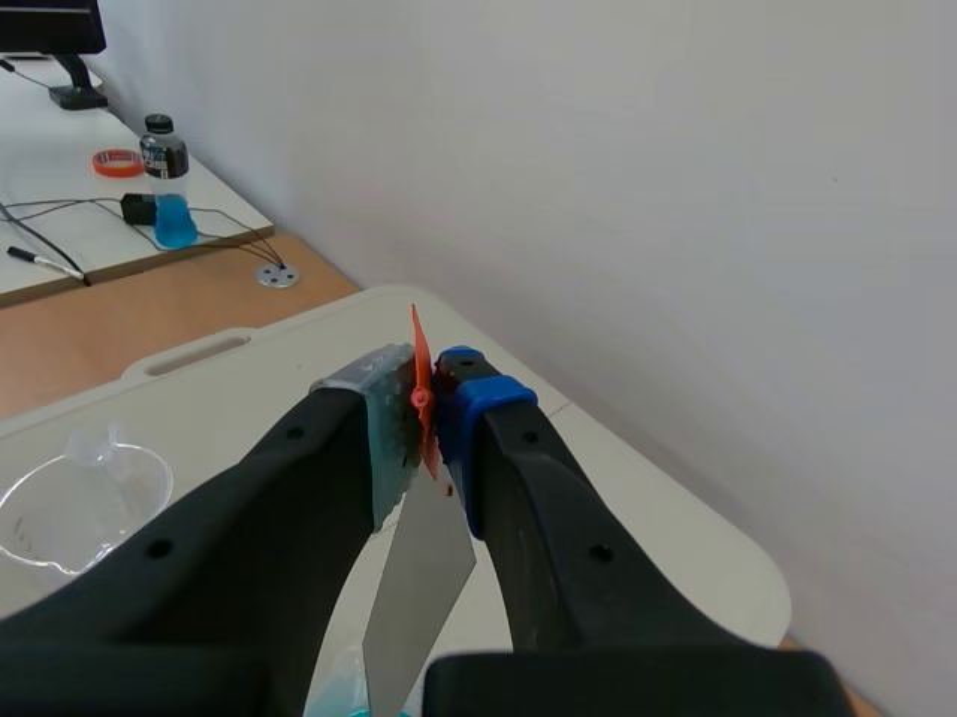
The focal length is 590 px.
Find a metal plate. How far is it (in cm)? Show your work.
Position in the image: (274, 277)
Opposite edges: (256, 275), (298, 275)
Apparent span = 298 - 256 = 42 px
True span ≈ 7.1 cm
Depth = focal length · true span / apparent span = 590 · 7.1 / 42 = 99.7 cm
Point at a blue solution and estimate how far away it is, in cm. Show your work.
Position in the image: (174, 223)
Opposite edges: (175, 194), (175, 248)
Apparent span = 248 - 194 = 54 px
True span ≈ 9.3 cm
Depth = focal length · true span / apparent span = 590 · 9.3 / 54 = 101.6 cm
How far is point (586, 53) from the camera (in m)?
0.613
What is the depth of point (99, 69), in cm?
148.7
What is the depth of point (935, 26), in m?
0.426
